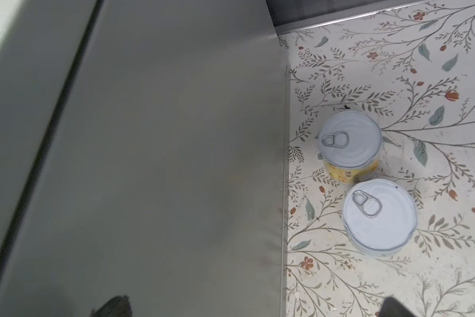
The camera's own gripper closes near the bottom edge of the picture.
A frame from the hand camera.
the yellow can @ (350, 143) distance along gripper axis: 9.5in
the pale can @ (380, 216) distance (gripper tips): 9.5in
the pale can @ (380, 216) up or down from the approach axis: down
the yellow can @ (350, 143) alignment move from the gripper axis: 4.8in right, 1.8in down
